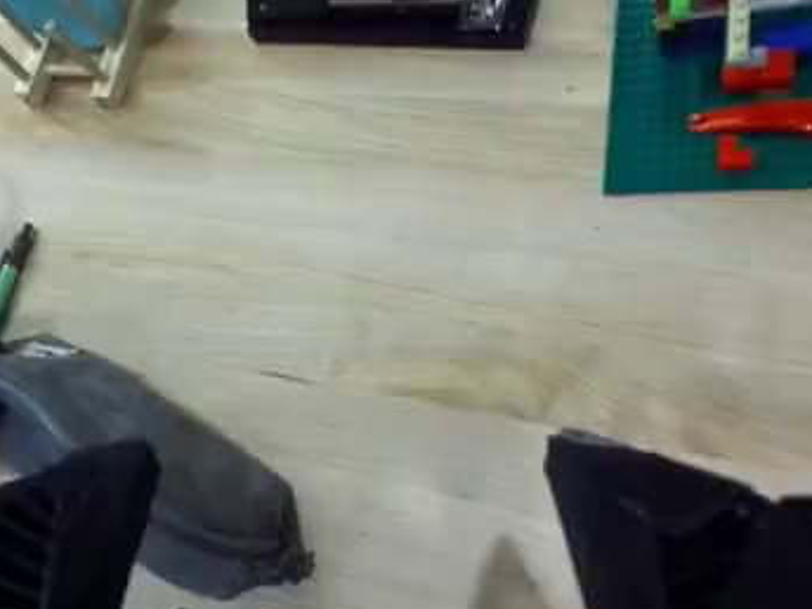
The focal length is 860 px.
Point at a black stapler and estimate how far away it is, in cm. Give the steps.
Pixel: (459, 15)
Opposite edges: (249, 15), (534, 15)
Apparent size = 534 - 249 = 285 px
Physical size ≈ 18.0 cm
Distance from the camera = focal length · physical size / apparent size = 860 · 18.0 / 285 = 54.3 cm
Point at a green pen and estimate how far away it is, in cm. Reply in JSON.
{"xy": [12, 263], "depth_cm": 57.8}
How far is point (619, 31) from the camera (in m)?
0.482
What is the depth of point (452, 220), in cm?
48.7
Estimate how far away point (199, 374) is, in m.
0.515
